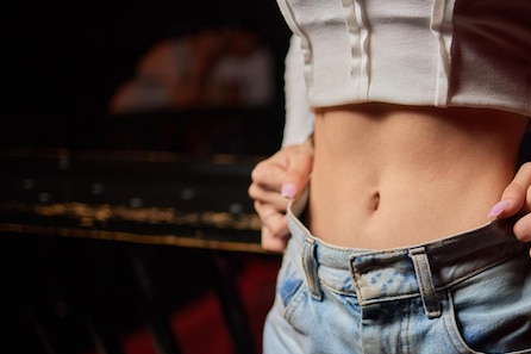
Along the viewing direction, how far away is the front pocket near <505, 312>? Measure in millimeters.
1138 mm or so.
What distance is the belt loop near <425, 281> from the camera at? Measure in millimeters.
Close to 1134 mm.
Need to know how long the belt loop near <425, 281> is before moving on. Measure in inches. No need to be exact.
I'd put the belt loop near <425, 281> at 3 in.
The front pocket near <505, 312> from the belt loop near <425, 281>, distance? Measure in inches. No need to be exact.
Straight line: 4 in.
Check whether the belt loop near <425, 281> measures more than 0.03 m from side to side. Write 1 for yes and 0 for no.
0
